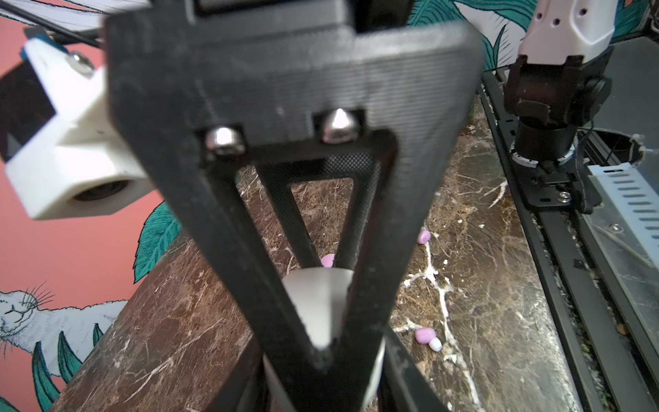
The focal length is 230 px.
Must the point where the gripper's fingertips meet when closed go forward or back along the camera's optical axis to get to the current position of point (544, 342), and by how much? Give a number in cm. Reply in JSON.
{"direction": "forward", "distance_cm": 13.3}

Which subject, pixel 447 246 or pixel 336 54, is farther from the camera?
pixel 447 246

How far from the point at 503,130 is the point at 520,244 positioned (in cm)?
21.6

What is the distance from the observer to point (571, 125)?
0.969ft

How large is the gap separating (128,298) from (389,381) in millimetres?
675

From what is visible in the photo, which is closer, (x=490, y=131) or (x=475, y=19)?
(x=490, y=131)

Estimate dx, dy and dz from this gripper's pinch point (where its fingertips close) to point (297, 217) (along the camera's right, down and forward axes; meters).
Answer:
(-0.012, -0.042, 0.028)

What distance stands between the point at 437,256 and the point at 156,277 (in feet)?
1.859

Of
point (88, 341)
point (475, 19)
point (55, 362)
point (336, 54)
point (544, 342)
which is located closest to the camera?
point (336, 54)

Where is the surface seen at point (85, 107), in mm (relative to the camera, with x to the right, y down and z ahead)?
(-73, -26, 71)

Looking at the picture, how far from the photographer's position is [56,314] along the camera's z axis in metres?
0.432

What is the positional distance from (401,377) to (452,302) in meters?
0.259

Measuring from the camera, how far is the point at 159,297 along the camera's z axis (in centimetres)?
46.9

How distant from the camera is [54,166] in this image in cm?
7.3

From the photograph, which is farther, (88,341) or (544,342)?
(88,341)

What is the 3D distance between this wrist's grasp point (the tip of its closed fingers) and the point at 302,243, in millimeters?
41

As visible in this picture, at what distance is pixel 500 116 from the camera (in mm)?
441

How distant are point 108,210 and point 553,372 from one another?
353 mm

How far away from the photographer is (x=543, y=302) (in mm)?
246

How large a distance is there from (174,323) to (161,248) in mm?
263

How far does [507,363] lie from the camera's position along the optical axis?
8.91 inches

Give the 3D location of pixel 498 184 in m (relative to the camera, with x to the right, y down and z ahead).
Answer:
(0.271, -0.020, 0.355)

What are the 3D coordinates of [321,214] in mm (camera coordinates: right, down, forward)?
(-2, 28, 455)

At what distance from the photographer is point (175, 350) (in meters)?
0.375

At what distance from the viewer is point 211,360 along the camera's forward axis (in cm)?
34.0

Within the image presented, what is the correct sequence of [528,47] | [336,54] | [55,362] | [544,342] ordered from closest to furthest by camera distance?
[336,54], [544,342], [528,47], [55,362]

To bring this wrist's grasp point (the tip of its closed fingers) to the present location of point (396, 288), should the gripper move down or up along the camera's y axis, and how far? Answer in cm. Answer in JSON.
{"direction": "up", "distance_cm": 3.4}
